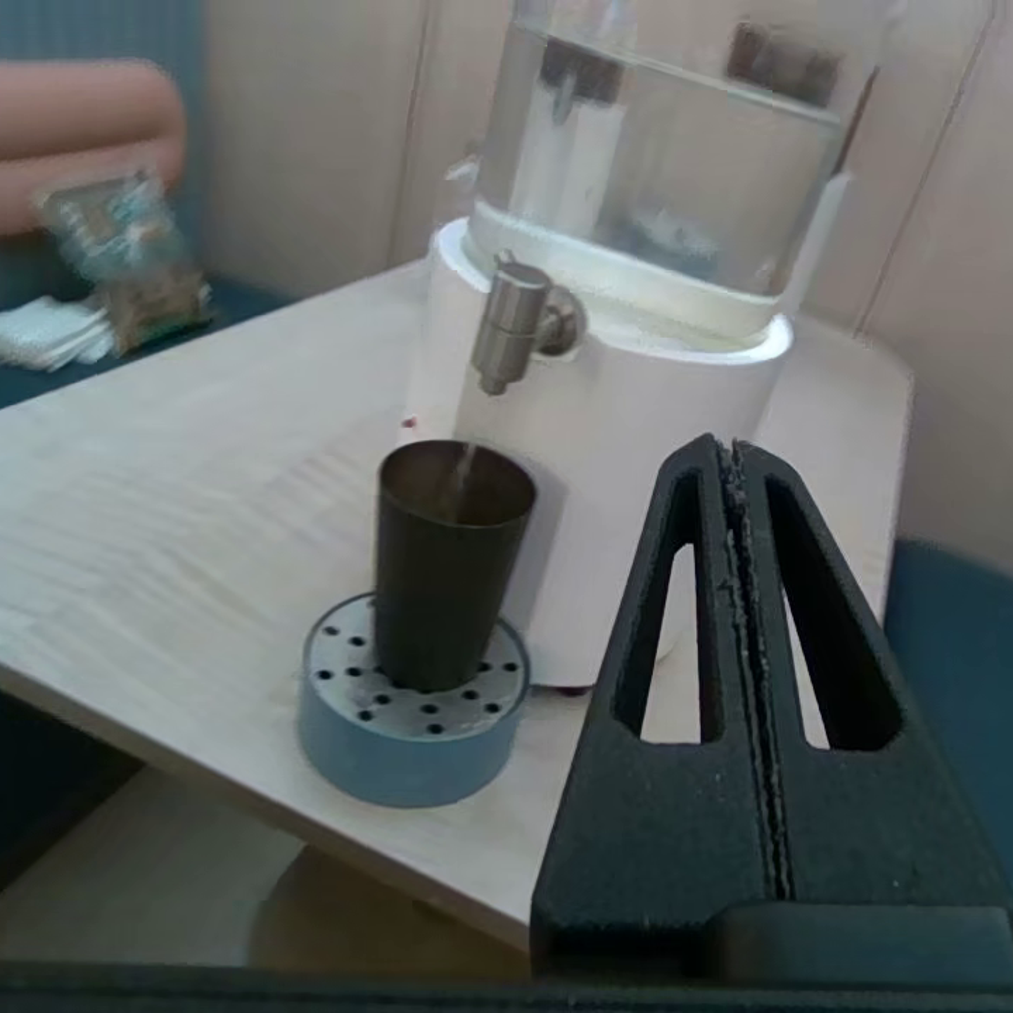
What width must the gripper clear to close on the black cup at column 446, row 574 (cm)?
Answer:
6.6 centimetres.
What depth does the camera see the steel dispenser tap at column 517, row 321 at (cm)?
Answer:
39.6 centimetres.
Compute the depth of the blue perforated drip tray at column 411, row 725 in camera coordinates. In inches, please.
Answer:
17.7 inches.
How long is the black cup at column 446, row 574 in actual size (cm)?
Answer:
13.1 centimetres.
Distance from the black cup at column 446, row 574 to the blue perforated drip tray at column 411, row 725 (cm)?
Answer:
8.2 centimetres.
